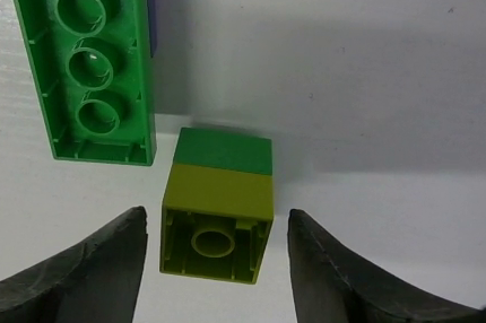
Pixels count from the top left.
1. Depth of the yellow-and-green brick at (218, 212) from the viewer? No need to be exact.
12 centimeters, roughly.
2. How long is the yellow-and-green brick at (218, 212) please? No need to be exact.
It measures roughly 5 centimeters.
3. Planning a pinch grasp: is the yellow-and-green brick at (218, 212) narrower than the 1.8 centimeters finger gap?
No
